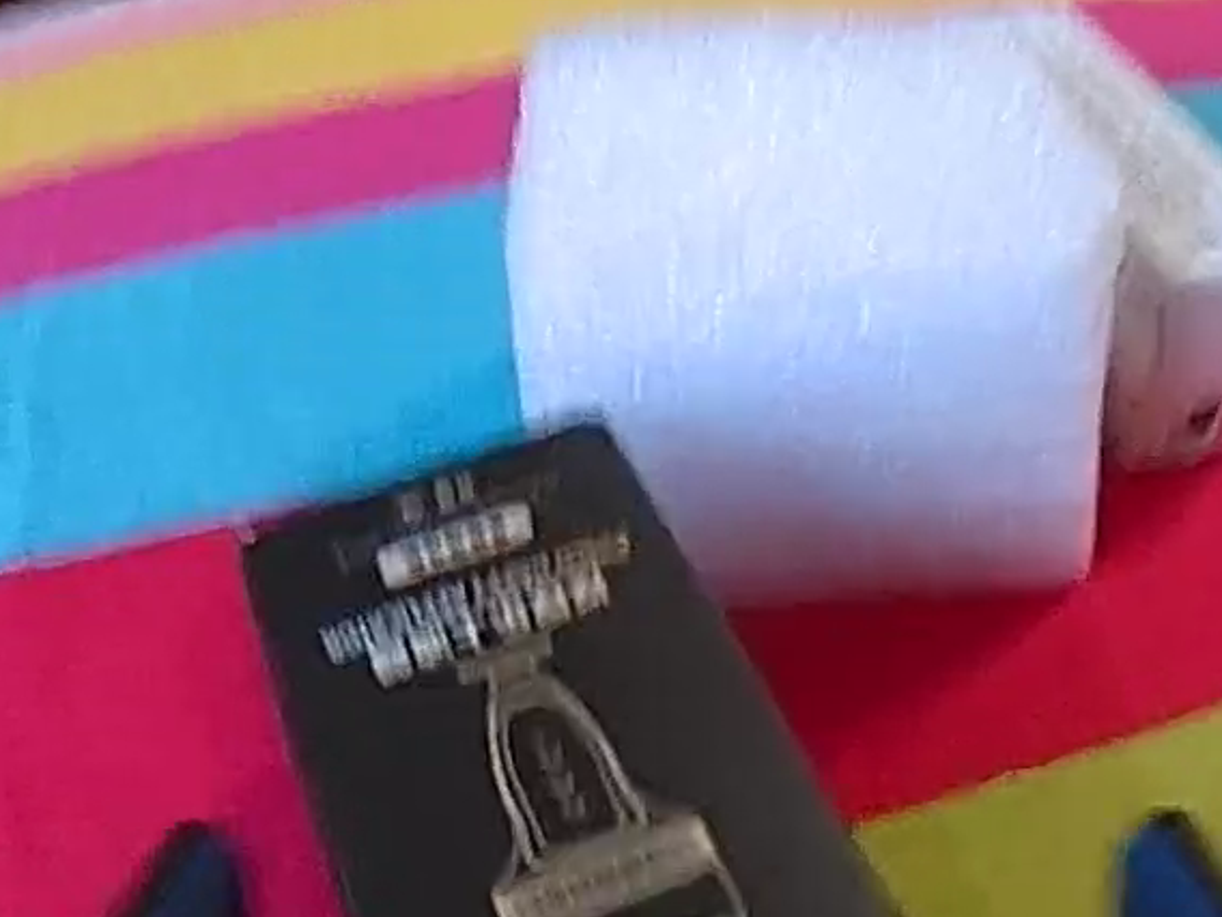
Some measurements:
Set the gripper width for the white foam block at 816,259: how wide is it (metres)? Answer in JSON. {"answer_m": 0.063}
